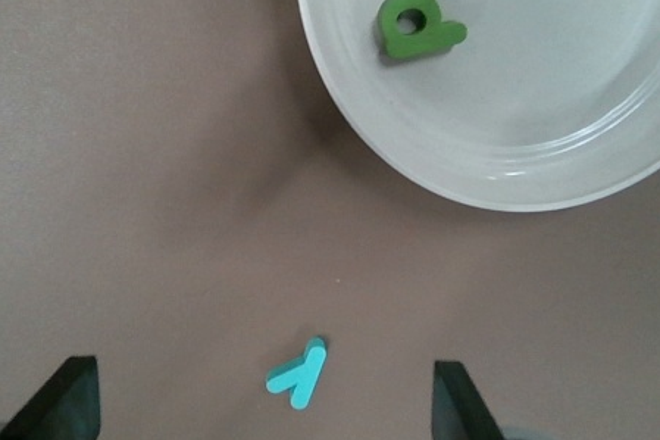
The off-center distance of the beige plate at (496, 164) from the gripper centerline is 9 centimeters right.
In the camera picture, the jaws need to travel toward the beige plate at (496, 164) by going up.
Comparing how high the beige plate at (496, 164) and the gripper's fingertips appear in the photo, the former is higher.
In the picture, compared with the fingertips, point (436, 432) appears lower.
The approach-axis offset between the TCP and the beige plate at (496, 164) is 8 centimeters.
